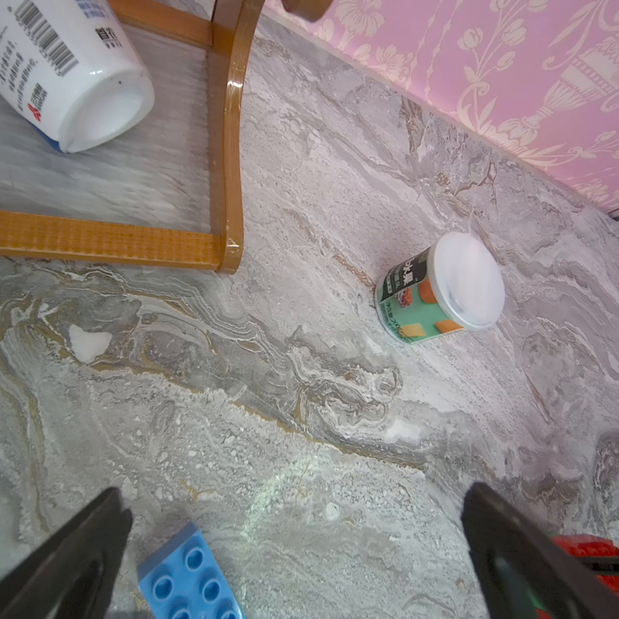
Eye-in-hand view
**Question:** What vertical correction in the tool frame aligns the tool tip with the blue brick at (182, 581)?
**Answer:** 95 millimetres down

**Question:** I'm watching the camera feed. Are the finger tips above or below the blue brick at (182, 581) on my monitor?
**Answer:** Above

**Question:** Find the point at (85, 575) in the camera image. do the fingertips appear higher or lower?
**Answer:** Higher

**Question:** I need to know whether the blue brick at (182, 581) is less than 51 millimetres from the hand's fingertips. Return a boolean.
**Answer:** False

